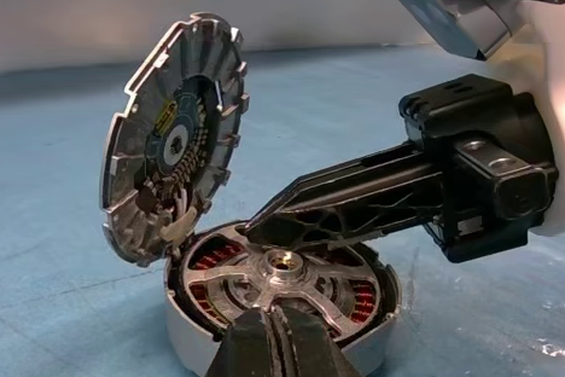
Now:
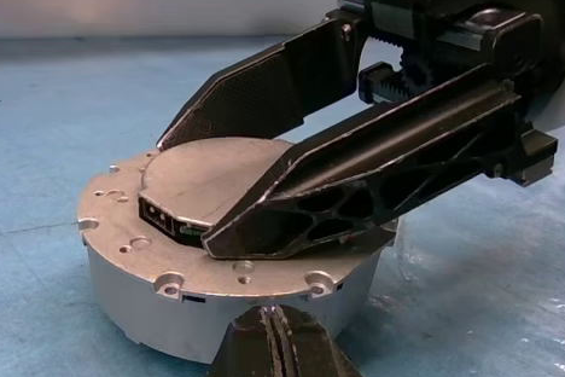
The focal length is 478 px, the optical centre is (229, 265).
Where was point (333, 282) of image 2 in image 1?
moved
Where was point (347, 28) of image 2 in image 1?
moved
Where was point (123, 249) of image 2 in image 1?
moved
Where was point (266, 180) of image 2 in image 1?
moved
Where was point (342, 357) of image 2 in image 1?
on the gripper
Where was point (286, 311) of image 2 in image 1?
on the gripper
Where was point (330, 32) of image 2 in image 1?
moved
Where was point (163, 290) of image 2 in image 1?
hidden
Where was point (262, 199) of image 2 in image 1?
moved
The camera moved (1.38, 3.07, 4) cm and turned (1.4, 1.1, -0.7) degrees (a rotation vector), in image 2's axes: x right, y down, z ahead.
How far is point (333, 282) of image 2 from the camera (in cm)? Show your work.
In image 1: it moved, so can't triangulate
Estimated depth ≈ 11.5 cm
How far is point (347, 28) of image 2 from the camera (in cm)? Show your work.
In image 1: it moved, so can't triangulate
Estimated depth ≈ 15.1 cm
